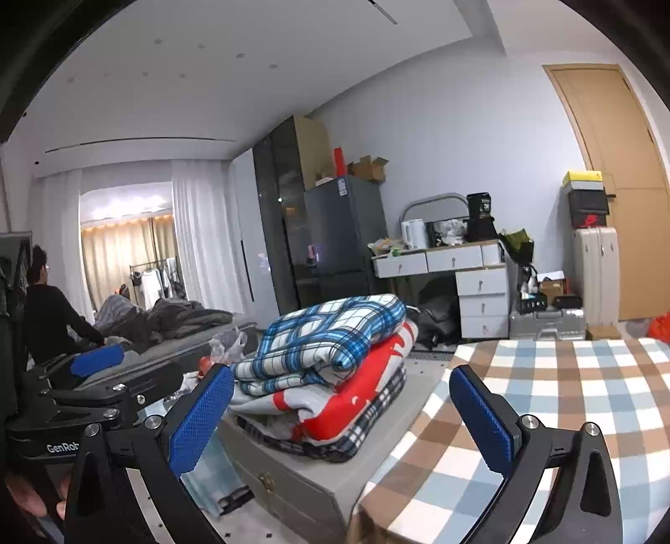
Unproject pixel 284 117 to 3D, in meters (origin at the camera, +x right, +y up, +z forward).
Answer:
(-0.571, 1.732, 2.136)

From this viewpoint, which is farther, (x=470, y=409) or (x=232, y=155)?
(x=232, y=155)

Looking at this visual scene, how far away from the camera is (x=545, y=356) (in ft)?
1.555

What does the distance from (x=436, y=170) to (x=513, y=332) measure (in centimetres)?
129.1

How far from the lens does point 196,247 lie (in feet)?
8.169

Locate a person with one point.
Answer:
(46, 318)

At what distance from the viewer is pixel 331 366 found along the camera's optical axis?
9.41 inches

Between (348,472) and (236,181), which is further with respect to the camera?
(236,181)

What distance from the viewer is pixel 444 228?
1582 mm

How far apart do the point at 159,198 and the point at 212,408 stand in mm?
3637

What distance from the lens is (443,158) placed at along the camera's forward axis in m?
1.657

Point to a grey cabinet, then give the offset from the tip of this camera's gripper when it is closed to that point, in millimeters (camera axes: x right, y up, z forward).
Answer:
(302, 473), offset (-50, -196, 137)

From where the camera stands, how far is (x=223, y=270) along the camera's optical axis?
2.738 meters

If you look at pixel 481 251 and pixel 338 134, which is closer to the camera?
pixel 481 251

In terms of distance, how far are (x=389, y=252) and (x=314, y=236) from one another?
611 mm

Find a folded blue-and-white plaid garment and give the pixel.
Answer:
(331, 331)

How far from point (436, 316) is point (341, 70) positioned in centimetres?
207.9

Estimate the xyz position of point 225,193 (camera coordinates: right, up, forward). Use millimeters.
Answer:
(-1382, 1153, 2744)

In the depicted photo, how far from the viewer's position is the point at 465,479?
0.806ft

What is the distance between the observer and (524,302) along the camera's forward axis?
102.6 cm

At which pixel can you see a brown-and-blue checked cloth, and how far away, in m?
(545,414), 0.301 m
